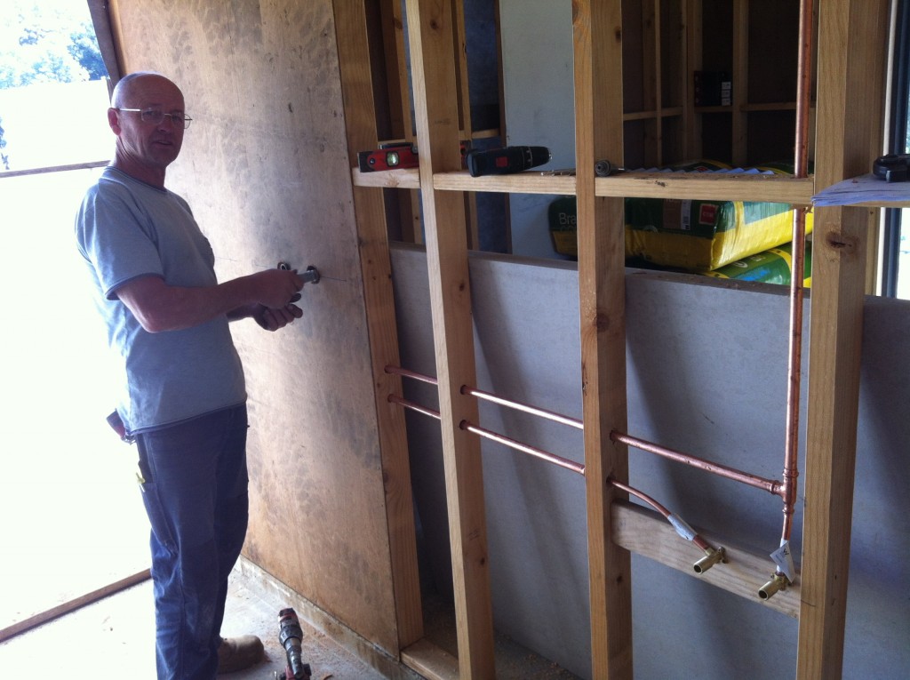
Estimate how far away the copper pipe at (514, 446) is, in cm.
168.3
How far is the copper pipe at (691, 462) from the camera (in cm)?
135.8
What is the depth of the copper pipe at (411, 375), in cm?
200.8
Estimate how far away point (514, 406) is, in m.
1.654
